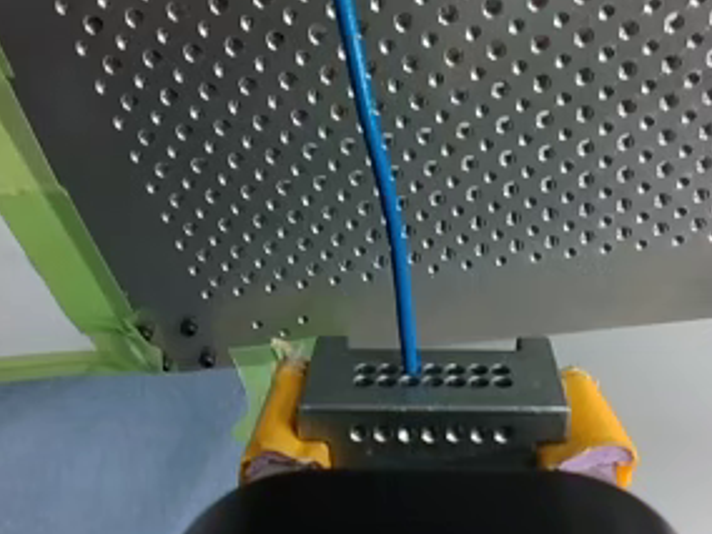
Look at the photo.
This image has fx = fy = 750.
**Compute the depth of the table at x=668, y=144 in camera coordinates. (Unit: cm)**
37.4 cm

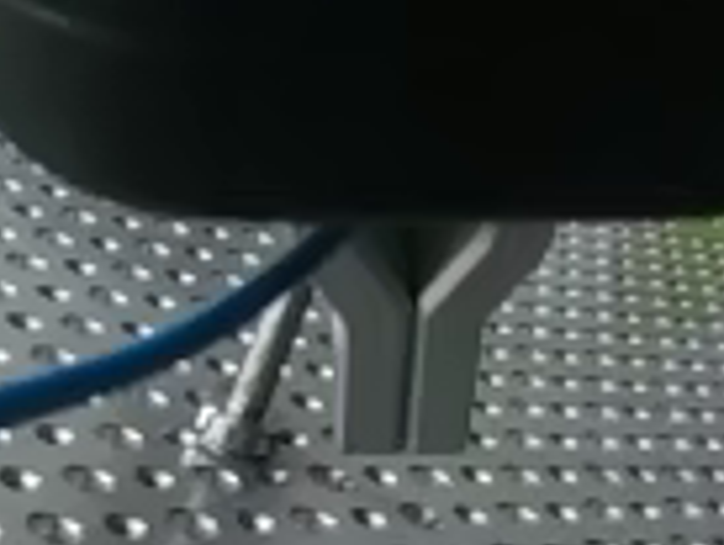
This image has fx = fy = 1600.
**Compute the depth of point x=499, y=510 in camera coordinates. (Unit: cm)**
33.4 cm

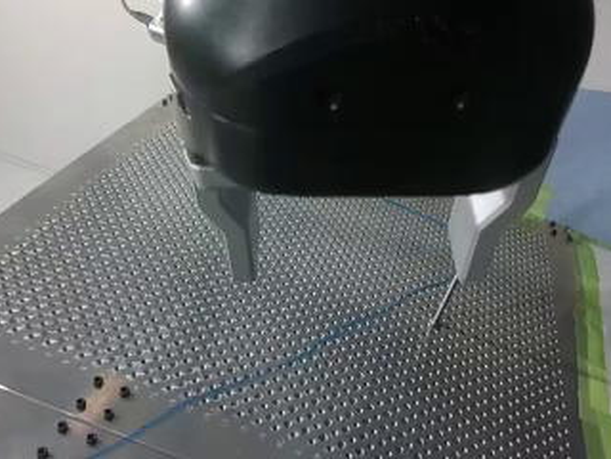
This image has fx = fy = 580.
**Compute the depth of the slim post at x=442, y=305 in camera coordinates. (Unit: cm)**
75.5 cm

